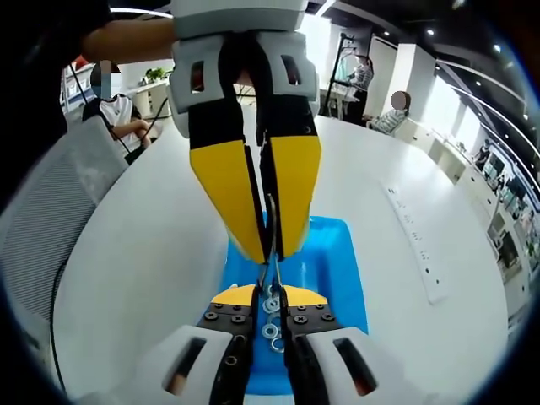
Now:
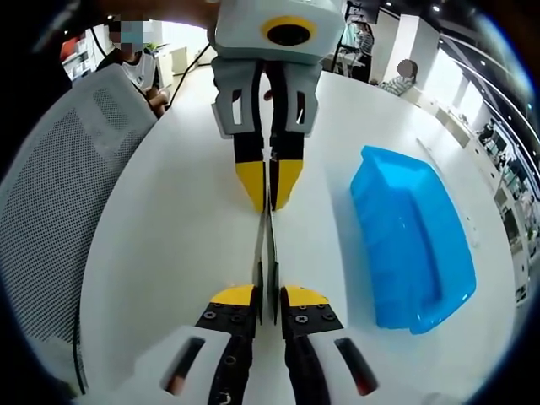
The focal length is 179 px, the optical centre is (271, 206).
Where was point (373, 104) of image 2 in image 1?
[335, 146]
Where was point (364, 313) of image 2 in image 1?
hidden
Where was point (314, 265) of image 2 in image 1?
[182, 304]
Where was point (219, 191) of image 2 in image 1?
[143, 238]
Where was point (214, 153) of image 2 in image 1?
[150, 206]
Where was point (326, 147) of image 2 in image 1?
hidden
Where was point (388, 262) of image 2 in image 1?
hidden
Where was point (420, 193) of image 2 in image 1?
[331, 253]
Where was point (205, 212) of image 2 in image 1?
[131, 251]
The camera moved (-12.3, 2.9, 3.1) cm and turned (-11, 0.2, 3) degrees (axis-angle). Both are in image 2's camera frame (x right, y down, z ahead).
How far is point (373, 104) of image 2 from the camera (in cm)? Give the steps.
Same point in image 1: (335, 146)
Lens distortion: too large to triangulate
Estimated depth ≈ 38.6 cm
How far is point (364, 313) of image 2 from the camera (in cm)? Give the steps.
Same point in image 1: hidden, so can't triangulate
Estimated depth ≈ 11.3 cm
